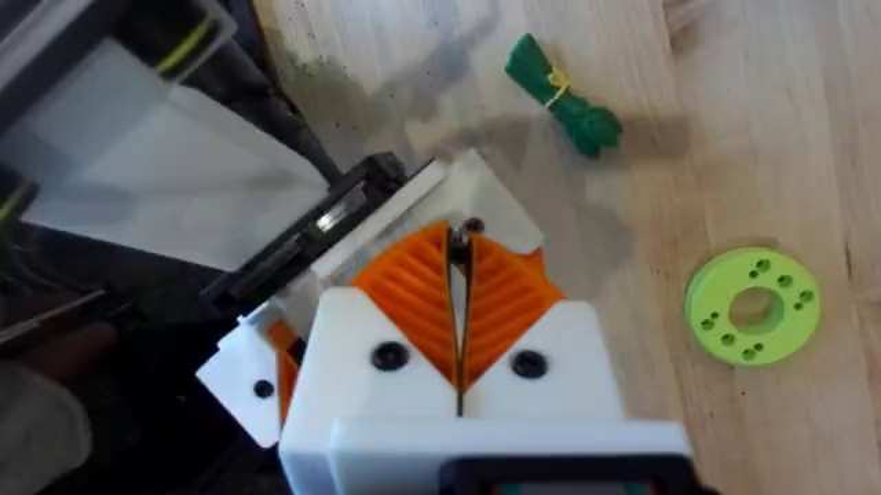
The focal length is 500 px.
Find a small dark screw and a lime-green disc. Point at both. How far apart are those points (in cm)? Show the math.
Small dark screw: at (527, 363), depth ≈ 14.0 cm
Lime-green disc: at (750, 344), depth ≈ 37.7 cm
Offset in the image plane ≈ 21.0 cm
Depth offset = 37.7 - 14.0 = 23.7 cm
Distance = sqrt(offset in the image plane^2 + depth offset^2) = sqrt(21.0^2 + 23.7^2) = 31.7 cm
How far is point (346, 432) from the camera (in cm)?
10.9
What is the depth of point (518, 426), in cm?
11.1
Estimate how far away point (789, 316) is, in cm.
37.0
